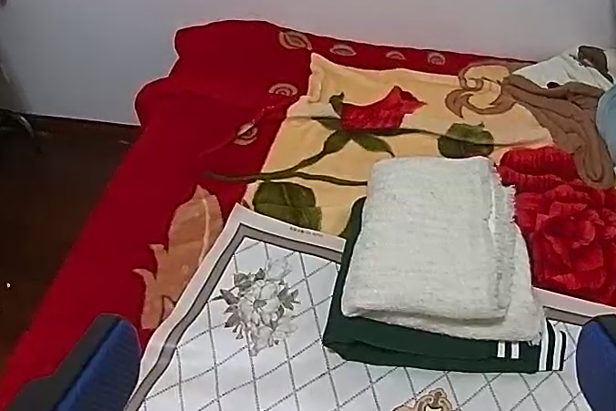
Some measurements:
For moving the dark green garment at column 362, row 338 to the white knit garment at column 439, row 261, state the direction in the image: up or down.
up

Does the width of the white knit garment at column 439, row 261 fall short of 200 mm?
No.

Which way, right or left, should the white knit garment at column 439, row 261 be shifted to be centred horizontally in the image?
left

